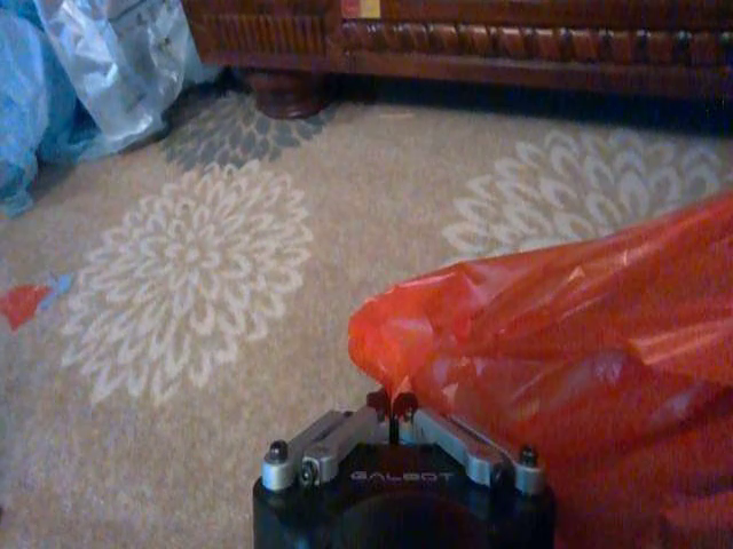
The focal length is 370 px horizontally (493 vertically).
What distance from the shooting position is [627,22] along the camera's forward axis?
42.6 cm

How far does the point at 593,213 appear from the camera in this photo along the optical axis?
0.475m

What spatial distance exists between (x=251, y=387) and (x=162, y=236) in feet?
0.855

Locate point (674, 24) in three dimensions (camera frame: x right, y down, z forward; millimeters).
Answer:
(336, -214, 415)

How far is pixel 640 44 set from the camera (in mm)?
429

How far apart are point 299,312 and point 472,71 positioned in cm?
33.4

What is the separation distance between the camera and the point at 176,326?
17.23 inches

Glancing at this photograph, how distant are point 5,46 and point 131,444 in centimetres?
54.3

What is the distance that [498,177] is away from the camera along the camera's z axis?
20.82 inches

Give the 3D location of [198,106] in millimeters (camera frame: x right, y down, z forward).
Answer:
(-341, -254, 726)

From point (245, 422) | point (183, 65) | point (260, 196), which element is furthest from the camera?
point (183, 65)

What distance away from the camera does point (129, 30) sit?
1.947 ft

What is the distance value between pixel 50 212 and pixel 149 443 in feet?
1.368

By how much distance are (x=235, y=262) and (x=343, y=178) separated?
18.2 centimetres

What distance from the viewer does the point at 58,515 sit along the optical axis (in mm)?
334

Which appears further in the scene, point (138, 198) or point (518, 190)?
point (138, 198)

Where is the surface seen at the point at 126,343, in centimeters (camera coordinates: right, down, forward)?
(-28.6, 5.6, 43.0)

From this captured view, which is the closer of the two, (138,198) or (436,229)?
(436,229)

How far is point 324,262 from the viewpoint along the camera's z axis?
47.1 cm

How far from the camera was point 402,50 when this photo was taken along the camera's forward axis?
20.43 inches

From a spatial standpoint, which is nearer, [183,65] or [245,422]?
[245,422]

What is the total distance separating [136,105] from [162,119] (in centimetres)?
4.1

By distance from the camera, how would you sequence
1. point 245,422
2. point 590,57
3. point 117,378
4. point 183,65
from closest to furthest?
point 245,422 → point 117,378 → point 590,57 → point 183,65
